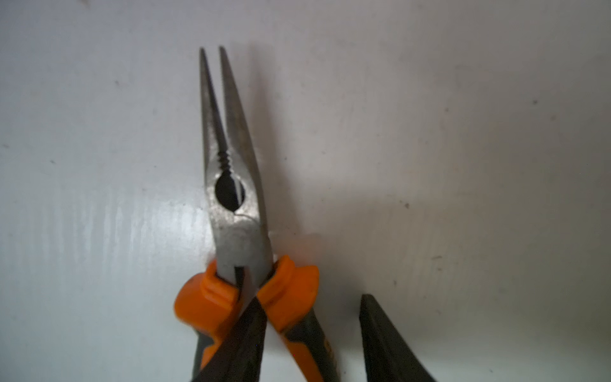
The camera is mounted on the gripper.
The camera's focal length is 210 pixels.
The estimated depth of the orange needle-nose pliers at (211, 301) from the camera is 0.078m.
